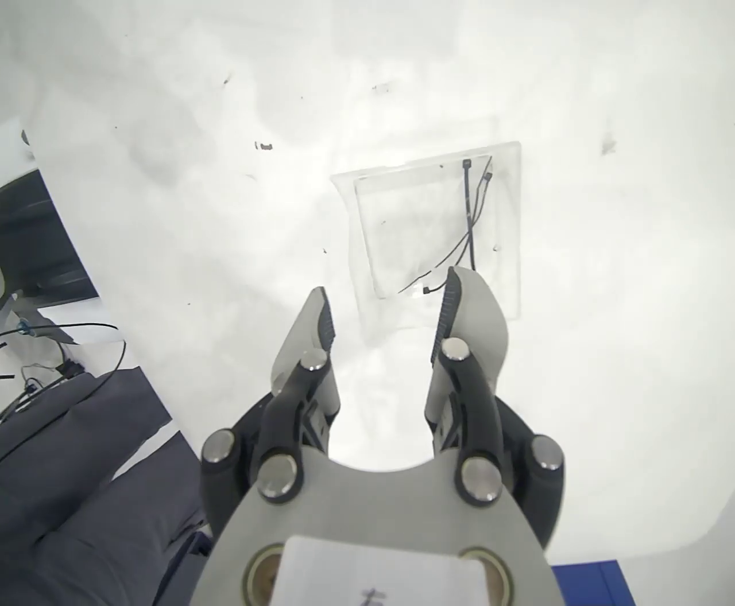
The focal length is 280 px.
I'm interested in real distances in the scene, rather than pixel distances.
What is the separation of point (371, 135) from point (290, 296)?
0.12 m

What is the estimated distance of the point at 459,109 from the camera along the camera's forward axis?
0.486 feet

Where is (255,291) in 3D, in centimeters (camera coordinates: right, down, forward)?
(-8.9, 0.1, 21.1)

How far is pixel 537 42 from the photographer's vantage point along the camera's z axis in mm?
131

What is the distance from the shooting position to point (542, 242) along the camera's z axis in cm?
16.8

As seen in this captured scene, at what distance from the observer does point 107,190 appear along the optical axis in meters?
0.20

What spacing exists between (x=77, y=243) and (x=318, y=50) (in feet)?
0.84

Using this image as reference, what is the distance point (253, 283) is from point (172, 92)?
0.14m

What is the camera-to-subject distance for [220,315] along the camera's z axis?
0.736ft

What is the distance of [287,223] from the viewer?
0.613ft

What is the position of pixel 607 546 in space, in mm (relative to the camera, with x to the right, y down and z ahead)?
(270, 296, 278)

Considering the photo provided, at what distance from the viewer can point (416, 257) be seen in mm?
183

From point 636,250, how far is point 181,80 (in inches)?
11.92

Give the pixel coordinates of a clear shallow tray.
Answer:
[513, 173]

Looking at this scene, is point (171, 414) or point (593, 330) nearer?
point (593, 330)

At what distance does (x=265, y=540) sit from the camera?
0.158 feet

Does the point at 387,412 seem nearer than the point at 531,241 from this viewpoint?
No

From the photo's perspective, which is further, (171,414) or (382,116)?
(171,414)
